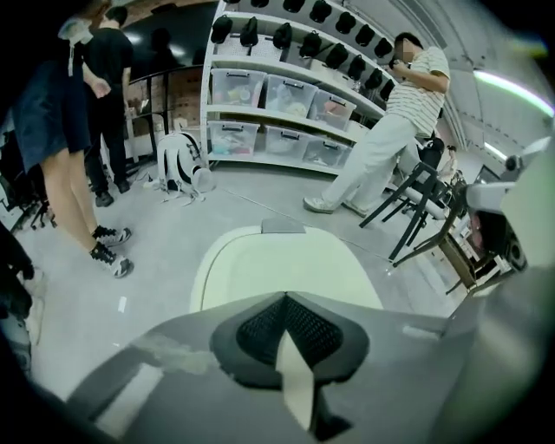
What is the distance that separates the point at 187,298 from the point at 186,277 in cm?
9.7

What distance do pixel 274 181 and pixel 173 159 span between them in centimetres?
85.6

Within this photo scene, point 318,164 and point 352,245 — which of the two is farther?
point 318,164

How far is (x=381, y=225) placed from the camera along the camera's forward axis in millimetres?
1082

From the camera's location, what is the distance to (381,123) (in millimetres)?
575

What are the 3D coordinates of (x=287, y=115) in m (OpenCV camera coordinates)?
(0.060, -0.942, 0.936)

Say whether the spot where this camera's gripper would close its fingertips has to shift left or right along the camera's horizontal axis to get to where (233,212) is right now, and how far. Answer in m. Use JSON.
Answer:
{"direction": "left", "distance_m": 0.307}

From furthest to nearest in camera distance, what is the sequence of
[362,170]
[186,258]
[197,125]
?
[197,125]
[362,170]
[186,258]

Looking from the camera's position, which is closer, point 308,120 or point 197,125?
point 308,120

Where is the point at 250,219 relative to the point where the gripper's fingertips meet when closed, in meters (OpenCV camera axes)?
(-0.195, -0.083, 0.685)

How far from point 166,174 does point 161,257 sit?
0.604 meters

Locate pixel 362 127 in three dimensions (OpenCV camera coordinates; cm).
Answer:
(89.3, -106.1, 108.3)

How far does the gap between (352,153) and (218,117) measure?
1.168 meters

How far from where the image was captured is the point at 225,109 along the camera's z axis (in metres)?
0.798

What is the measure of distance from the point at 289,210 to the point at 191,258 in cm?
68.7

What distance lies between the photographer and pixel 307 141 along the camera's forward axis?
1087mm

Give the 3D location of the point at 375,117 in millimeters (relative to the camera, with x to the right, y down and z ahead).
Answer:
(1186, -1349, 1149)

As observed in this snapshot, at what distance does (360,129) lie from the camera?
43.37 inches

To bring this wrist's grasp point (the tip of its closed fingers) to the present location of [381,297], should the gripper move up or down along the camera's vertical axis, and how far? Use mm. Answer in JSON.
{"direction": "down", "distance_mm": 355}

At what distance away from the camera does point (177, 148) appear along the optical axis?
25.04 inches

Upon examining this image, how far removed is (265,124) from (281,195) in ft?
2.370

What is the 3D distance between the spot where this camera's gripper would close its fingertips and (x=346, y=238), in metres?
0.867

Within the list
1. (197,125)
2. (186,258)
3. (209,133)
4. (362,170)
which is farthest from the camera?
(197,125)

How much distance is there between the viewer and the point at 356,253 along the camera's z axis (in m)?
0.768

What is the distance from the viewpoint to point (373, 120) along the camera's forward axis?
4.136ft

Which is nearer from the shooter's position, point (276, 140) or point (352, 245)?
point (352, 245)

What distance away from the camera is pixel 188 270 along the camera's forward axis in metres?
0.497
